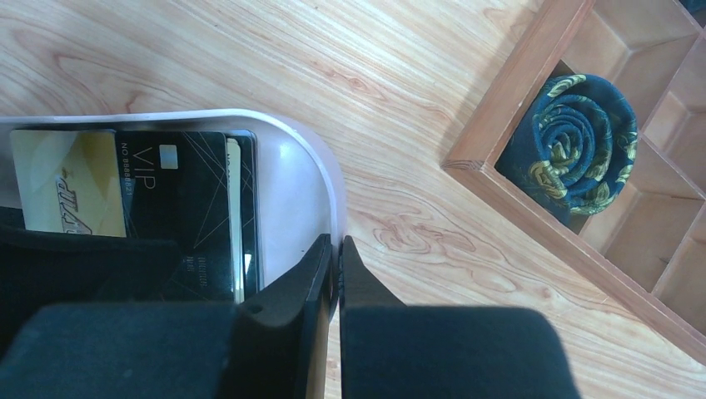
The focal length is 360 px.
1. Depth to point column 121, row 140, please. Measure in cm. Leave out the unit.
15
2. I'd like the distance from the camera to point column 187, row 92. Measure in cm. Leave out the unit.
21
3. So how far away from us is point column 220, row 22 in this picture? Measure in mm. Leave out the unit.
211
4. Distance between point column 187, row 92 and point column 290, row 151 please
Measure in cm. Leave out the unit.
10
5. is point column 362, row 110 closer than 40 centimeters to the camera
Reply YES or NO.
YES
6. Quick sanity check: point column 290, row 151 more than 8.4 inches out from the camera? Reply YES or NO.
NO
